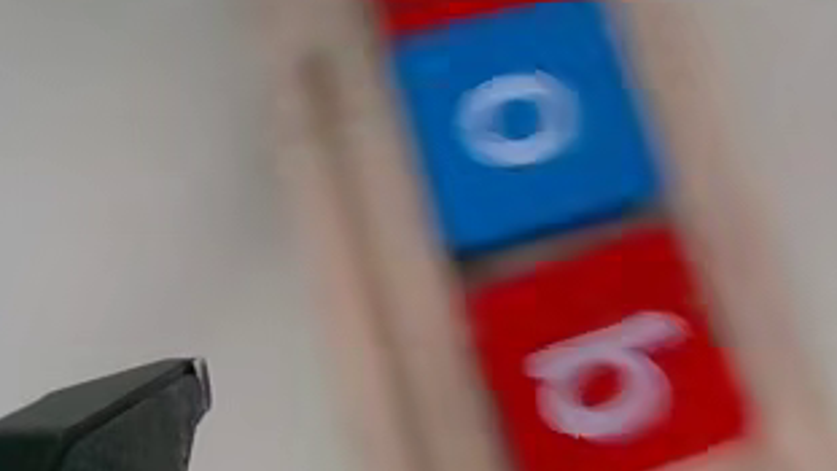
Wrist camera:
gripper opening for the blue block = 3.1 cm.
